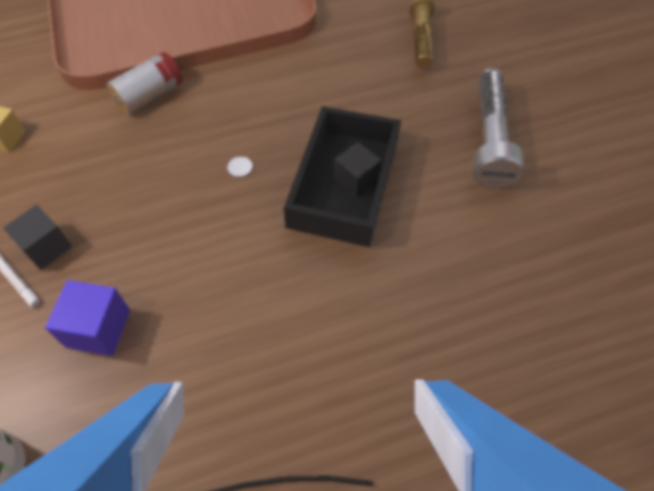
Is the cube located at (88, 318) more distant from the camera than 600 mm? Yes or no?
no
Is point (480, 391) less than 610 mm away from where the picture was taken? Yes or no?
yes
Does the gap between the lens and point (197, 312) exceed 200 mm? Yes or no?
yes
